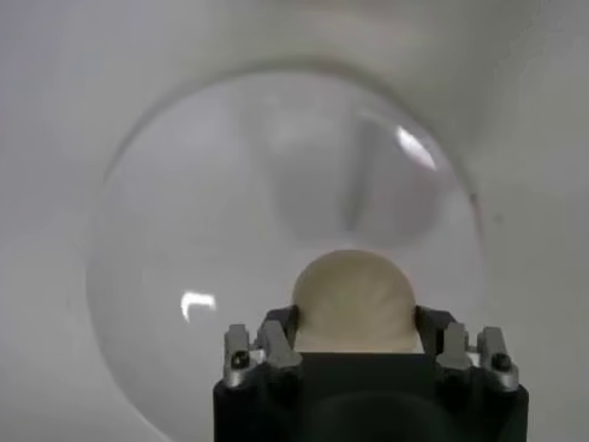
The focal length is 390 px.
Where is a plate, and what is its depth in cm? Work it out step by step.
Position in the image: (191, 227)
Endpoints: (91, 309), (446, 159)
Size in the image = √((446 − 91)² + (309 − 159)²) = 385 px
Physical size ≈ 31.4 cm
Depth = focal length × physical size ÷ size in the image = 390 × 31.4 ÷ 385 = 31.8 cm
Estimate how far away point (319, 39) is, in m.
0.33
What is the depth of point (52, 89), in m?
0.31
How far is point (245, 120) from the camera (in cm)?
31.2
